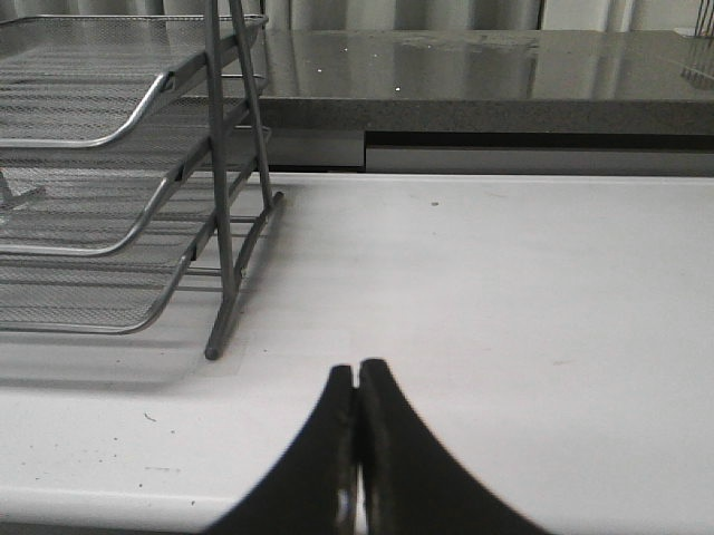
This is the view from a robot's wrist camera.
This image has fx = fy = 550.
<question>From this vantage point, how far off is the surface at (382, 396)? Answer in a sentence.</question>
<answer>The depth of the surface at (382, 396) is 9.5 cm.</answer>
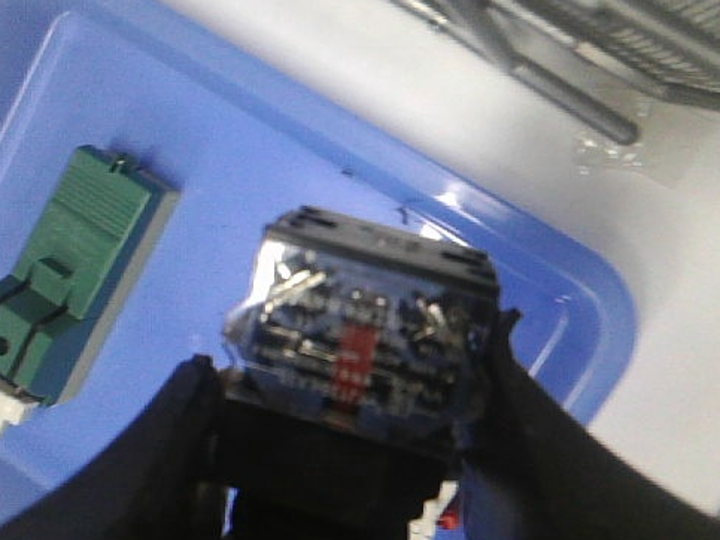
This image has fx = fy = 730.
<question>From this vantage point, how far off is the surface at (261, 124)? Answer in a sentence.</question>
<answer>The depth of the surface at (261, 124) is 33.6 cm.</answer>
